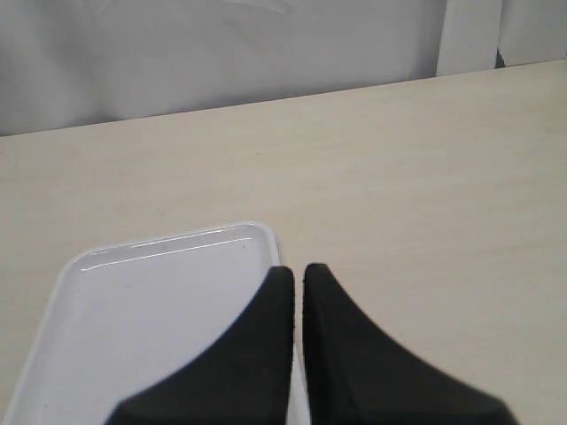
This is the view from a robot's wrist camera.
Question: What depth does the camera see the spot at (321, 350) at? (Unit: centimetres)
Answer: about 8 centimeters

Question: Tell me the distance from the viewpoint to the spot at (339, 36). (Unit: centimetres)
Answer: about 63 centimeters

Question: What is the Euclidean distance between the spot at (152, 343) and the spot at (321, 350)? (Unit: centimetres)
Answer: about 29 centimeters

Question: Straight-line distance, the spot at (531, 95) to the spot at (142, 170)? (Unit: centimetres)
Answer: about 53 centimeters

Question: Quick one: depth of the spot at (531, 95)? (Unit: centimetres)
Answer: about 60 centimeters

